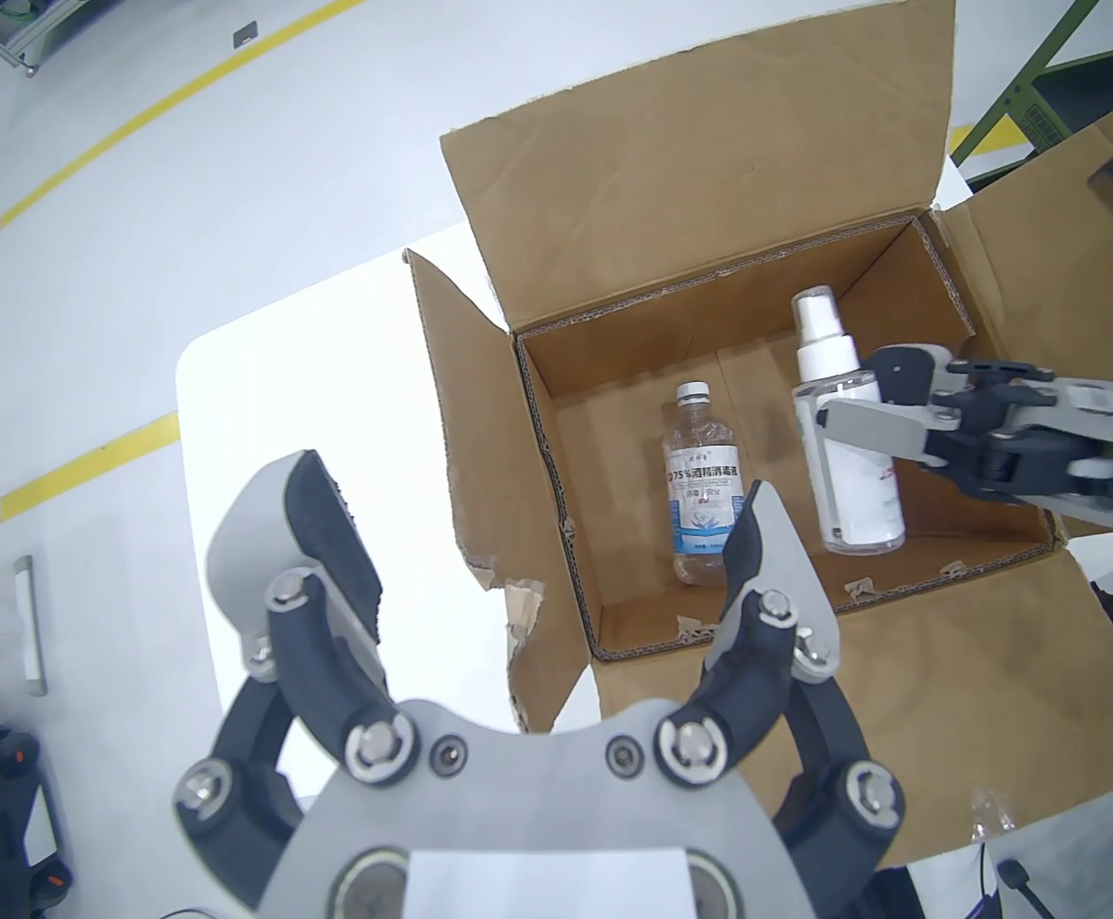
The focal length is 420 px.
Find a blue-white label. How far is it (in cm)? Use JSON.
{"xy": [705, 477], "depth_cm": 35.2}
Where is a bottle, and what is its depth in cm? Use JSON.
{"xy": [852, 483], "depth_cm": 21.2}
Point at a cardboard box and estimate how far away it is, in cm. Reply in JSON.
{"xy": [650, 215], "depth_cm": 25.9}
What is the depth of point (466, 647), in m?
0.434
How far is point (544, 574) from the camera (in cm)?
22.5
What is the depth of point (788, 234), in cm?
27.2
